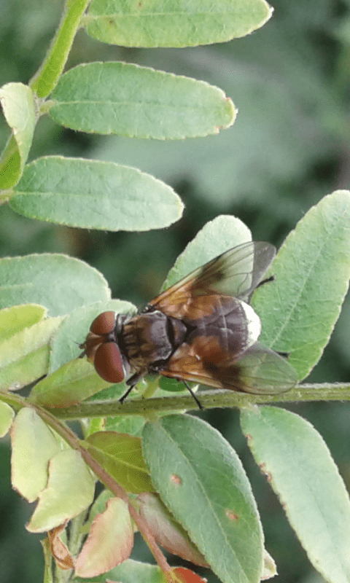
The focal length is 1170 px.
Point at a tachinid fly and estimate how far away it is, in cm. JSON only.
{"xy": [196, 331], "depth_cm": 8.5}
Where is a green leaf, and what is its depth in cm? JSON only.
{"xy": [139, 102], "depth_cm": 7.8}
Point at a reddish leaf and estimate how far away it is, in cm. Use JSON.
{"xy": [106, 541], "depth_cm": 6.9}
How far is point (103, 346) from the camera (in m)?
0.075
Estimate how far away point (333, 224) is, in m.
0.077
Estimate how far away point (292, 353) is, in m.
0.076
